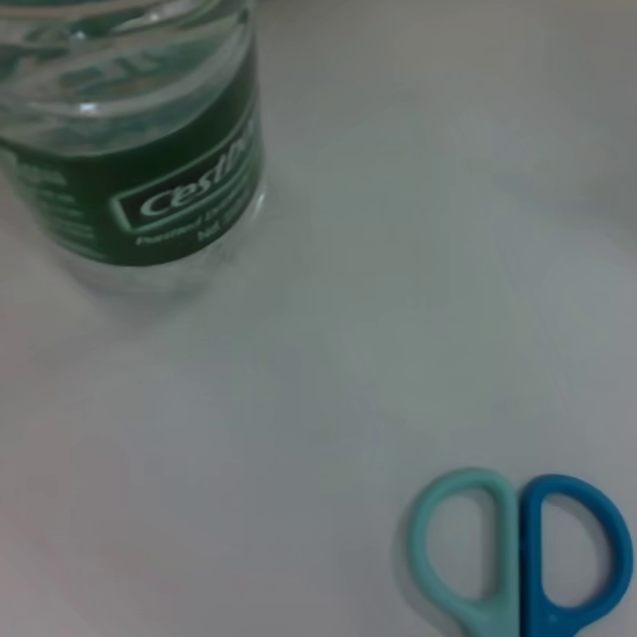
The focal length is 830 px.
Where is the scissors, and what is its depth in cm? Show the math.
Pixel: (516, 610)
Edges: (407, 552), (632, 552)
Span in the image = 632 - 407 = 225 px
Physical span ≈ 5.3 cm
Distance from the camera = focal length * physical span / span in the image = 830 * 5.3 / 225 = 19.6 cm
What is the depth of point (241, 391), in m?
0.21
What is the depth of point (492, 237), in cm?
22.6
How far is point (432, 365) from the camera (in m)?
0.21
